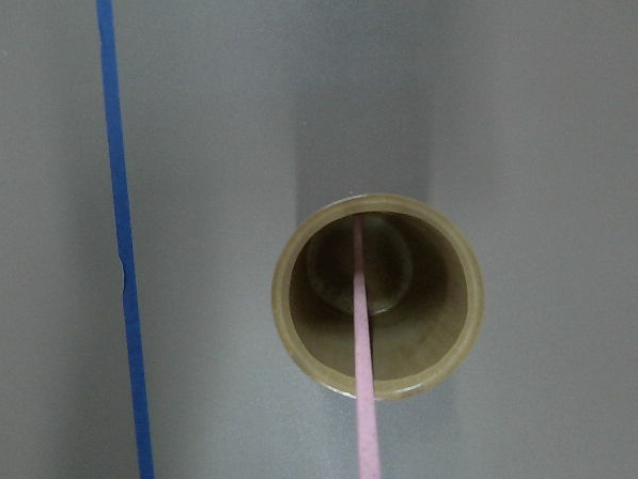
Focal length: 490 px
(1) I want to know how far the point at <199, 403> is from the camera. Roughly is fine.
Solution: I'd estimate 13 inches.
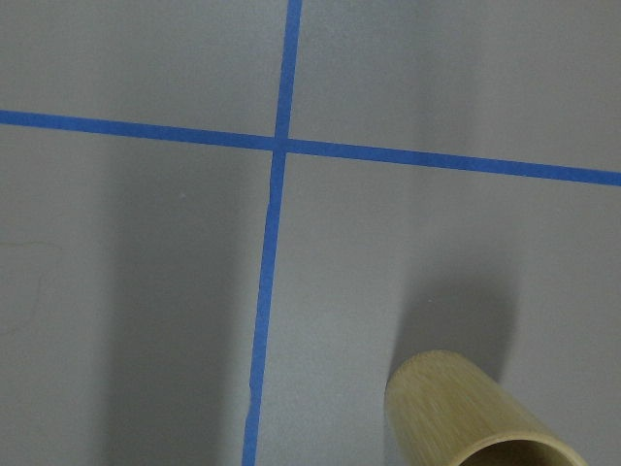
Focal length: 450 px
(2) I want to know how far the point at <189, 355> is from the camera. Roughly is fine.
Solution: I'd estimate 13 inches.
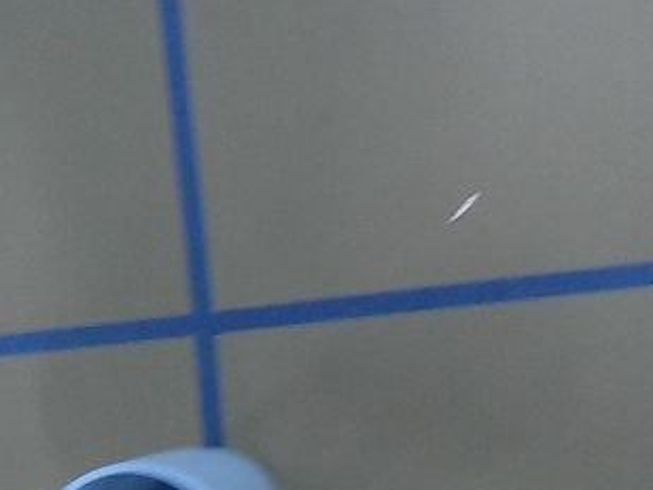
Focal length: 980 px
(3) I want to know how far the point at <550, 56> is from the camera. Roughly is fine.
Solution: I'd estimate 16 inches.
